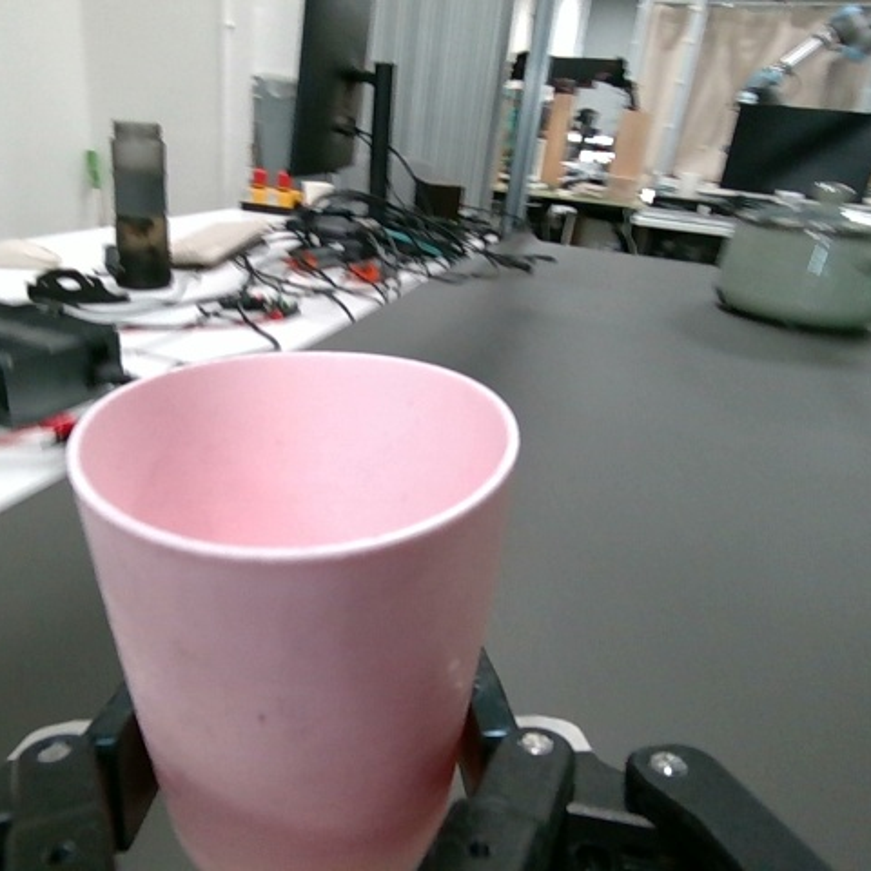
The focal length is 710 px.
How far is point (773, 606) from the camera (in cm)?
39.0
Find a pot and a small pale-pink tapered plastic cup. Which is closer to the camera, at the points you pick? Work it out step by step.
Pot: pixel (821, 264), depth ~ 97.2 cm
Small pale-pink tapered plastic cup: pixel (293, 512), depth ~ 13.7 cm
Depths: 13.7 < 97.2
Answer: small pale-pink tapered plastic cup
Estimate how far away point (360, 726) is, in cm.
9.3
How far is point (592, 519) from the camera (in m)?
0.465
